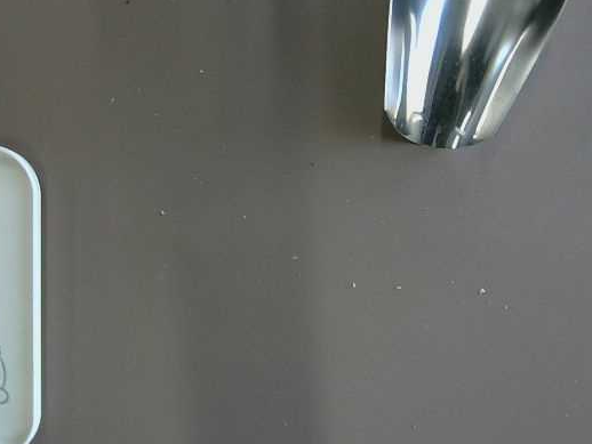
Input: Which sits closer to the camera, the metal scoop at pixel <478, 33> or pixel <238, 334>, in this frame?
Output: metal scoop at pixel <478, 33>
Input: Does pixel <310, 296> lie farther from the camera than pixel <517, 59>?
Output: yes
Input: From the camera, how far is pixel <220, 223>? (Unit: centimeters) Digits only.
Output: 35.6
Input: Give me the depth of pixel <341, 411>. (Unit: centimeters) Digits only.
Output: 35.4
Input: the depth at pixel <470, 411>? (Unit: centimeters) Digits only.
Output: 34.5
